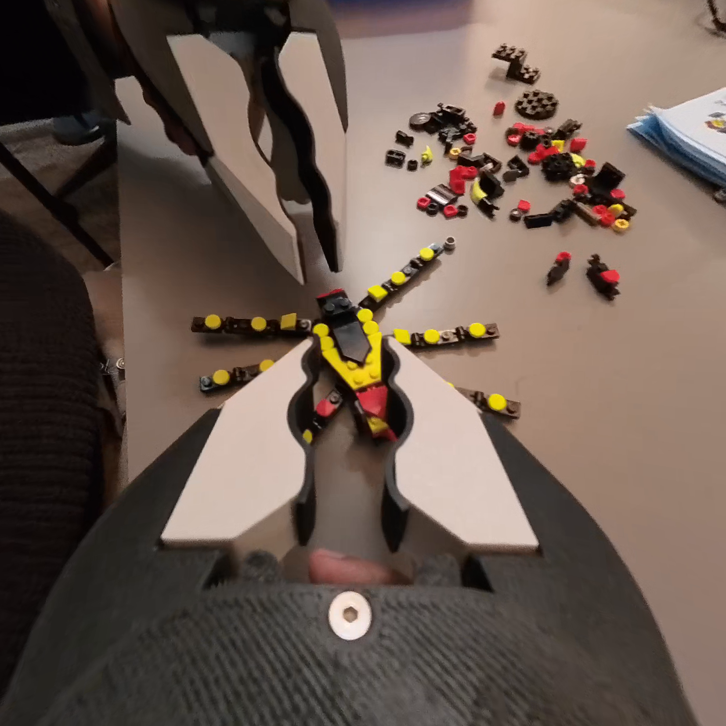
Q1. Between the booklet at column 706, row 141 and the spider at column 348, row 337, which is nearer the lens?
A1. The spider

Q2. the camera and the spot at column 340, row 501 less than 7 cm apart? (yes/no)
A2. No

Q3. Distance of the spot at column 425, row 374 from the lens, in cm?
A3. 10.9 cm

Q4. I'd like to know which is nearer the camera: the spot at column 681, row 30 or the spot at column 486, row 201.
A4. The spot at column 486, row 201

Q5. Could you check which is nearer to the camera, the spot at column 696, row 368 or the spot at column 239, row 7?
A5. The spot at column 239, row 7

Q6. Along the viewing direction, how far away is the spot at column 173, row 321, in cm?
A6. 20.5 cm

